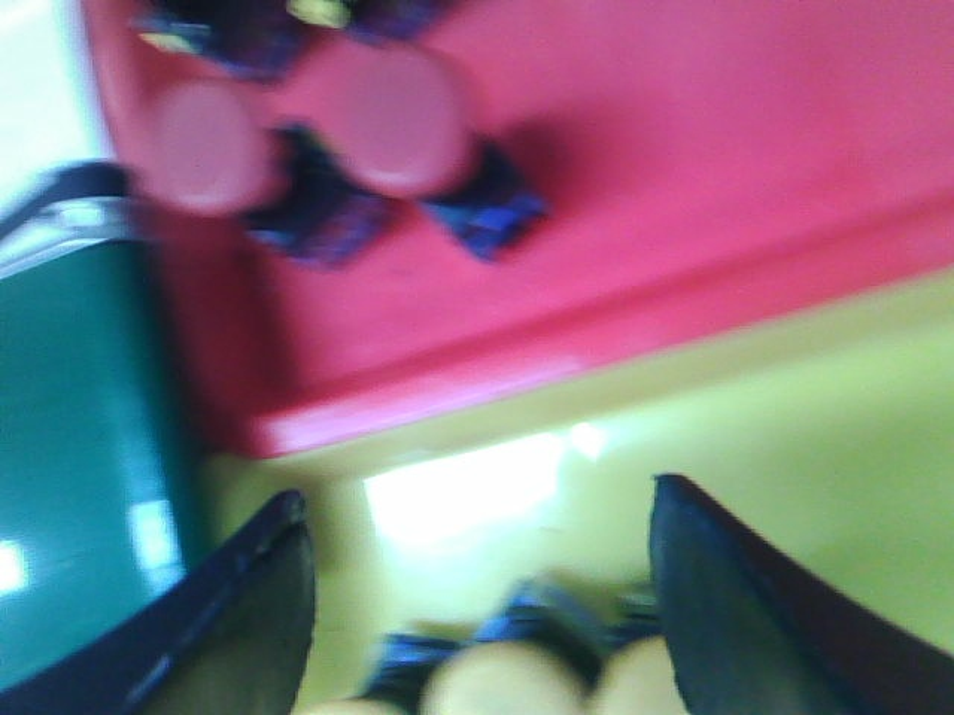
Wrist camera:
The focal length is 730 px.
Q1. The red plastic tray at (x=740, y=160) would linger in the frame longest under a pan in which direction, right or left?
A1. Right

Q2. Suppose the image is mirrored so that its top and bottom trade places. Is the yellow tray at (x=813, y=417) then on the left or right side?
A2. Right

